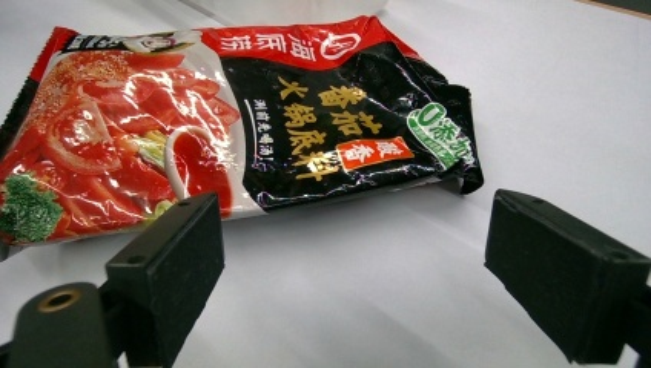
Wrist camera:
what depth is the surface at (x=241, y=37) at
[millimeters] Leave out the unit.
198

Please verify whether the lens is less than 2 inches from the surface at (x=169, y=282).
No

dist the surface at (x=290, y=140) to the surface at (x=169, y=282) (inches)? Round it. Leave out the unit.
4

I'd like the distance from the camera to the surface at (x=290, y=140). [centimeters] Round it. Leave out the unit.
16

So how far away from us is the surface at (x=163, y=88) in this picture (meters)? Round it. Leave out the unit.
0.16

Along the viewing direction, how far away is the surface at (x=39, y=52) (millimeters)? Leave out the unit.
248

